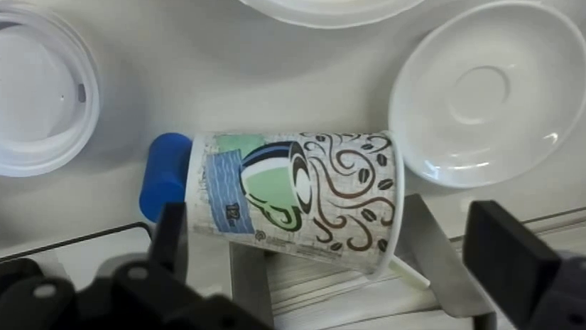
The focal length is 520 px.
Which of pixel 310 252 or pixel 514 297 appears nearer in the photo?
pixel 514 297

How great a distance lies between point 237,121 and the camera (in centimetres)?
33.2

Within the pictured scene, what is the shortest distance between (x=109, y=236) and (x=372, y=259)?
18.7cm

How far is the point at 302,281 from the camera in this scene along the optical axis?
13.54 inches

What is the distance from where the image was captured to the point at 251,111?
33.1 cm

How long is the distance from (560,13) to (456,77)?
63 millimetres

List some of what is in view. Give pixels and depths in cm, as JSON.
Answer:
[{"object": "blue block", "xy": [165, 174], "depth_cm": 27.9}, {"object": "steel napkin holder", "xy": [445, 262], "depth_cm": 32.6}, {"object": "paper cup", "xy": [296, 198], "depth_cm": 27.0}, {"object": "white saucer", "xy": [490, 94], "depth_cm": 34.8}]

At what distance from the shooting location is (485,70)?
0.338 meters

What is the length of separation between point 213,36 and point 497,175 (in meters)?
0.209

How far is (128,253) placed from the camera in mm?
364

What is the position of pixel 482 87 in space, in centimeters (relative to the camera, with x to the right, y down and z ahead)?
(11.8, -4.9, 34.4)

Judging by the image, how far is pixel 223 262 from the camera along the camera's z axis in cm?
38.9

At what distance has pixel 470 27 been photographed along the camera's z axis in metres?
0.321

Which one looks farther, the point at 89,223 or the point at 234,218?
the point at 89,223

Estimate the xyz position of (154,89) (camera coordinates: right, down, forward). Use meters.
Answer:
(-0.085, -0.047, 0.312)

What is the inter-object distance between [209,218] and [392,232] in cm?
9.5

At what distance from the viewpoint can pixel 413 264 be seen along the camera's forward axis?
0.339 meters

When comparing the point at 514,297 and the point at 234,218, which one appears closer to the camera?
the point at 514,297
